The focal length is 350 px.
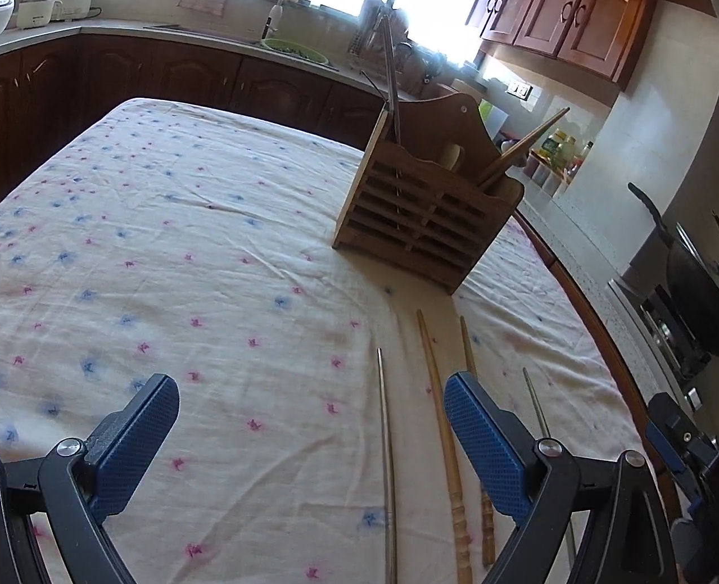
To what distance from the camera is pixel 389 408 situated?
22.4 centimetres

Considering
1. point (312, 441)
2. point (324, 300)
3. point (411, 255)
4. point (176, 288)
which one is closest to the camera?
point (312, 441)

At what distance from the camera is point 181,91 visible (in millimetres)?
1022

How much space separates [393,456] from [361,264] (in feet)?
0.611

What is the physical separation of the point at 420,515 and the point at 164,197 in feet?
1.075

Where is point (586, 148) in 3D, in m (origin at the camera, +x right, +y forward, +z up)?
(0.894, 1.036, 0.524)

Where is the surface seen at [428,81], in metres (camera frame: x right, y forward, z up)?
(0.382, 1.501, 1.044)

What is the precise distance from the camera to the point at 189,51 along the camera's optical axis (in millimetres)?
918

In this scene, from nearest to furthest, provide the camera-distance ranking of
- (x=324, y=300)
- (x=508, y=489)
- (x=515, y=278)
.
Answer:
(x=508, y=489) < (x=324, y=300) < (x=515, y=278)

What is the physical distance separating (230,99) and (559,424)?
1.351m

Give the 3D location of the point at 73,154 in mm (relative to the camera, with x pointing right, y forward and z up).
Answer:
(-305, 260, 151)

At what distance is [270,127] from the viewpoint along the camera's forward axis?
0.492m

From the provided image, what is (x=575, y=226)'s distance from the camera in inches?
33.06

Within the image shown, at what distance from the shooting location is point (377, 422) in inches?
8.34

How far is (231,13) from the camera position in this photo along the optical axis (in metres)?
1.197

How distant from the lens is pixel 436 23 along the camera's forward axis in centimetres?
154.3

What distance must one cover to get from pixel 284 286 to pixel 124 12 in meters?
1.944

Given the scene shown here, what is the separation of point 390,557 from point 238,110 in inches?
54.03

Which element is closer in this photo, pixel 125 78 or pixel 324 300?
pixel 324 300

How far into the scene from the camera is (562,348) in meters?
0.399

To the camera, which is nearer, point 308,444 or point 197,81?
point 308,444

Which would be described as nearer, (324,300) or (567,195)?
(324,300)

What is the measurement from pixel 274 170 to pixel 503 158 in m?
0.270
